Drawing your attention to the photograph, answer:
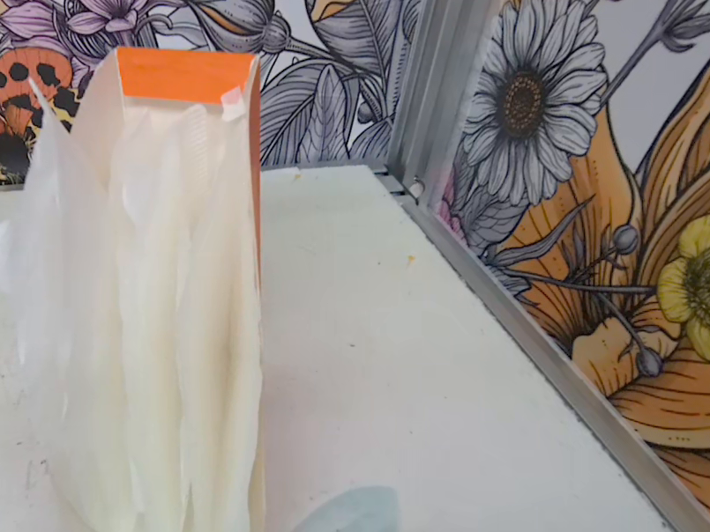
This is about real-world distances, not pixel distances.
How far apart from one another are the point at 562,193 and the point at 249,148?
283 mm

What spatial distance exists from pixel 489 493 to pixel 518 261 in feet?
0.738

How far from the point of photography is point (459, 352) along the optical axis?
0.320 meters

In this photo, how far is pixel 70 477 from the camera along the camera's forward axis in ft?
0.527

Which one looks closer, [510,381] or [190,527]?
[190,527]

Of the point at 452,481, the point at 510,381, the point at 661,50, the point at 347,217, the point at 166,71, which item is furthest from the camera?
the point at 347,217

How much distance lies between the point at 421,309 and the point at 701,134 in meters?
0.145

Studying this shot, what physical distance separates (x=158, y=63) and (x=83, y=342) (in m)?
0.101

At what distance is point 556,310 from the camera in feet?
1.391

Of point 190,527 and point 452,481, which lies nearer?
point 190,527

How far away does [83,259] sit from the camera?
0.149 m

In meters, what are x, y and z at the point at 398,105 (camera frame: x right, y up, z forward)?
(0.027, 0.114, 0.511)

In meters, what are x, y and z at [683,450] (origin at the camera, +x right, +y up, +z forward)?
(0.164, -0.093, 0.349)

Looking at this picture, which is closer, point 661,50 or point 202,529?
point 202,529

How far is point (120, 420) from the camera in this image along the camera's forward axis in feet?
0.520

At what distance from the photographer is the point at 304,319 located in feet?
1.037

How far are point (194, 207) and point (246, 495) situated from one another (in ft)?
0.261

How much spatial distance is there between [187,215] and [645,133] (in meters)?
0.282

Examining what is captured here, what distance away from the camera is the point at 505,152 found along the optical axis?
0.460m

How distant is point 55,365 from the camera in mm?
148

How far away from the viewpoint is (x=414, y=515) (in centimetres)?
23.5

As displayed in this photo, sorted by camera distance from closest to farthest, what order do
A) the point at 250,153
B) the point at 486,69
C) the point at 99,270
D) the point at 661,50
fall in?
the point at 99,270, the point at 250,153, the point at 661,50, the point at 486,69

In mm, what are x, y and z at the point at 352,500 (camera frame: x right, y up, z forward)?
(-2, -88, 233)
